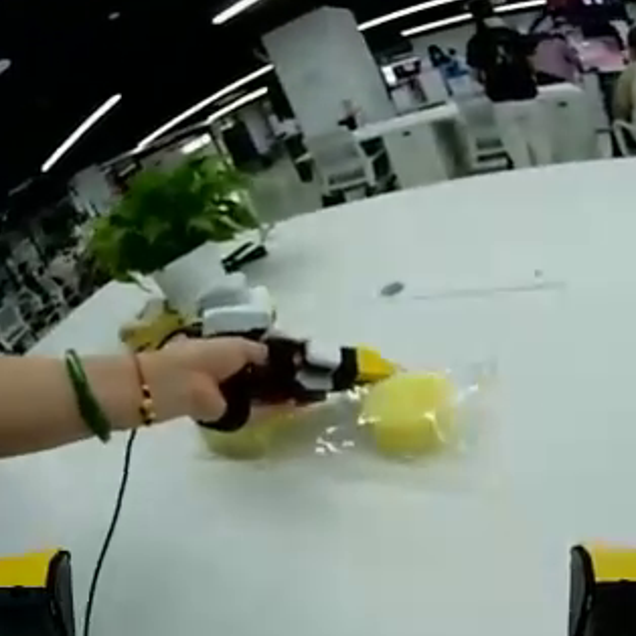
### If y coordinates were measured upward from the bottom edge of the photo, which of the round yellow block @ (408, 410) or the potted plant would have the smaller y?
the round yellow block

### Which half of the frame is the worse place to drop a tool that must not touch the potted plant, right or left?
left

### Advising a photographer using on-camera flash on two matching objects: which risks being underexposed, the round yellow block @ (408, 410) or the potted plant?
the potted plant

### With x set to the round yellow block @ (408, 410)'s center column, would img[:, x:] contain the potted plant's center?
no

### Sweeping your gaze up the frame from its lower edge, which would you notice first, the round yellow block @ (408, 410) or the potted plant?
the round yellow block

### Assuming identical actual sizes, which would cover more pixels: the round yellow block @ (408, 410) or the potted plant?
the round yellow block

